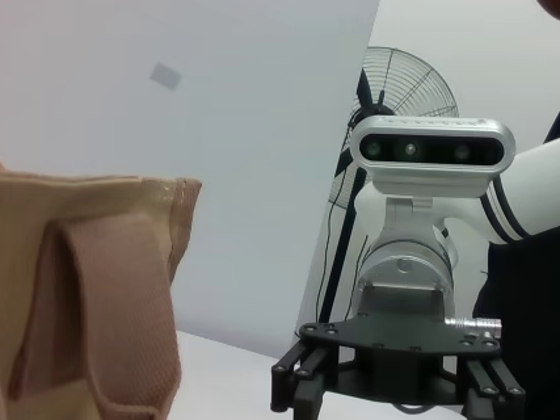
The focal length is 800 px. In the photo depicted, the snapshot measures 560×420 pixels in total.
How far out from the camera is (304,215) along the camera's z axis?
878mm

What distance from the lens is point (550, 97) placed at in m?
2.332

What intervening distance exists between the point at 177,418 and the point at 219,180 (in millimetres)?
286

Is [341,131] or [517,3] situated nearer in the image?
[341,131]

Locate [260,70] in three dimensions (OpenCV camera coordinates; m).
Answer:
(-0.021, -0.150, 0.852)

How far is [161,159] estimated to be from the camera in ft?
2.862

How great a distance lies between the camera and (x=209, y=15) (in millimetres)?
840

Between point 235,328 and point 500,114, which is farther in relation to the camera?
point 500,114

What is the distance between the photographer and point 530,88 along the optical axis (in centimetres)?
233.0

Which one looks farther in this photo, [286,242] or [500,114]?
[500,114]

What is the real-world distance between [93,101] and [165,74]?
8.5 cm

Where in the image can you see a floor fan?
(395, 97)

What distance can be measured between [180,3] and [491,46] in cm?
165.7

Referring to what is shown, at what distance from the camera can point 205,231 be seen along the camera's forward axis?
2.901 ft

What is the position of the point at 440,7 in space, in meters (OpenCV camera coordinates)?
(0.461, -0.585, 2.289)

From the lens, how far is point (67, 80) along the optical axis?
33.85 inches

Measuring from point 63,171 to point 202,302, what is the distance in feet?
0.691

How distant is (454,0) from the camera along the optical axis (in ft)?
7.496
